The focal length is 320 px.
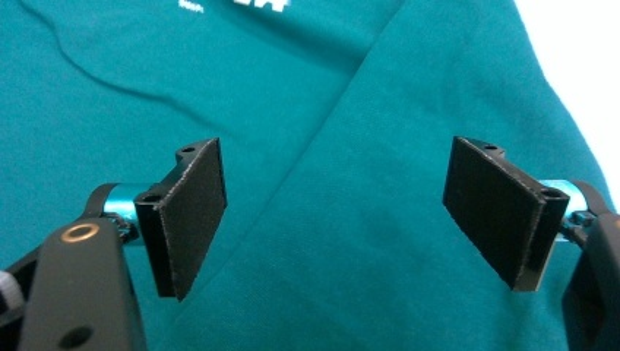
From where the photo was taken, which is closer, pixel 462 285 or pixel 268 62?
pixel 462 285

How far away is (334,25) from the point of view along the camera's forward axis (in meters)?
0.180

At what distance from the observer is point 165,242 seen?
69 mm

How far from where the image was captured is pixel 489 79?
0.149 m

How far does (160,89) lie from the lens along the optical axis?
6.89 inches

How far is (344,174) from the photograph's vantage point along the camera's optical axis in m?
0.145

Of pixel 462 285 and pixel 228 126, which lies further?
pixel 228 126

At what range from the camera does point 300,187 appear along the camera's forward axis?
0.466 ft

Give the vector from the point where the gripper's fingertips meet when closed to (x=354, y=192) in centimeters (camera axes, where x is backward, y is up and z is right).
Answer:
(-2.8, -0.1, 1.1)

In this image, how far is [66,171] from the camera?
15.0cm

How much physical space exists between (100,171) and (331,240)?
11.3 cm

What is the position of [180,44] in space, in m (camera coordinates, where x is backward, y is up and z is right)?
(-0.194, 0.080, -0.079)

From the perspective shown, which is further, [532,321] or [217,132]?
[217,132]

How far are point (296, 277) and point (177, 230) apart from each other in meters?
0.060

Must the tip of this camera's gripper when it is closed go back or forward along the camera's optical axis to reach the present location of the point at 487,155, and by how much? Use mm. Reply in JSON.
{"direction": "back", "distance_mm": 25}

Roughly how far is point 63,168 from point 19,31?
13.0cm

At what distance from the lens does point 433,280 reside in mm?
119

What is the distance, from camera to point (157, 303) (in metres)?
0.119

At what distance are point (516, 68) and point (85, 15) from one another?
10.52 inches

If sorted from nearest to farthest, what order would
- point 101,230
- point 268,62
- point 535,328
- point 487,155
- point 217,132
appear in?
point 101,230, point 487,155, point 535,328, point 217,132, point 268,62

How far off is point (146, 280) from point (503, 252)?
0.366ft

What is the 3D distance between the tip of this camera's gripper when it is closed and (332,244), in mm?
27

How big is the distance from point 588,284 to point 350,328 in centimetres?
7.1

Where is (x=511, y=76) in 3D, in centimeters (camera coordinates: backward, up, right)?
(-14.8, 4.6, 9.5)

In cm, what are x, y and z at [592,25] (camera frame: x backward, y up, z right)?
(-20.8, 9.8, 18.6)

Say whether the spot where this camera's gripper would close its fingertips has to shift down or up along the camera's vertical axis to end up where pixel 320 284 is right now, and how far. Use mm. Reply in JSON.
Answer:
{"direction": "down", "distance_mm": 35}

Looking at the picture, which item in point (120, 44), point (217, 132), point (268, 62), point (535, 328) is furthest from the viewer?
point (120, 44)
